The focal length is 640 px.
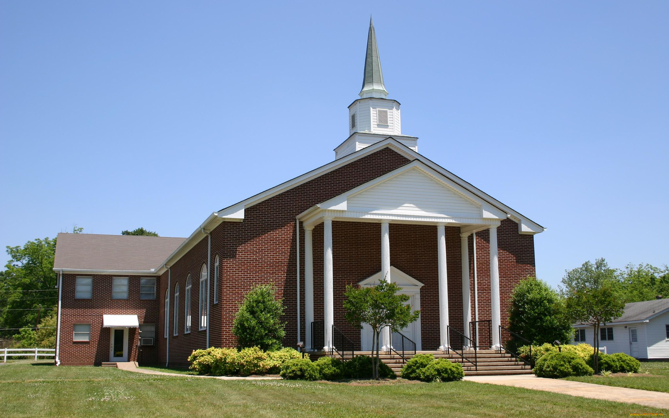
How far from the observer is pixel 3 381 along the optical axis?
20.1 metres

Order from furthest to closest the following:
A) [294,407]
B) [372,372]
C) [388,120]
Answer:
[388,120]
[372,372]
[294,407]

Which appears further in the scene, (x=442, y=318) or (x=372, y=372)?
(x=442, y=318)

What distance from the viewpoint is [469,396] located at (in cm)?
1474

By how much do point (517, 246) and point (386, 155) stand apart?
23.1 ft

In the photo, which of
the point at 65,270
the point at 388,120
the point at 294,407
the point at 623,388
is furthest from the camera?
the point at 65,270

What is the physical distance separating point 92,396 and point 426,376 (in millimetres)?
9183

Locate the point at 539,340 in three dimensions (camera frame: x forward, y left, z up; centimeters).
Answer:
(2531, -809, -517)

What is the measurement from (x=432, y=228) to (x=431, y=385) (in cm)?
1072

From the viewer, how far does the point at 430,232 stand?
26.9 m

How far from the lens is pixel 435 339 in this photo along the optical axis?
26141mm

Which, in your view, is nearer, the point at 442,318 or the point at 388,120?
the point at 442,318

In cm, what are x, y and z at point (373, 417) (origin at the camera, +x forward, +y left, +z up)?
(1179, -71, -383)

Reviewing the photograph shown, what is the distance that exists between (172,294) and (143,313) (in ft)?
17.6

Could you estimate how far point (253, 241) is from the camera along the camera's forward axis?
24.6m

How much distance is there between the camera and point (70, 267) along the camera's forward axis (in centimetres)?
3884

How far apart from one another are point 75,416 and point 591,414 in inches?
374

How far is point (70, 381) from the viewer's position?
769 inches

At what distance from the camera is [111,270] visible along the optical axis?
39500 millimetres

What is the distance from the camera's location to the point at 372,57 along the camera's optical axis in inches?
1344

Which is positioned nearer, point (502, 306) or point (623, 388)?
point (623, 388)

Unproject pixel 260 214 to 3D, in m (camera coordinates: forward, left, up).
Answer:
(24.84, 2.87, -0.20)

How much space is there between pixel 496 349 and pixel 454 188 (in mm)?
6310
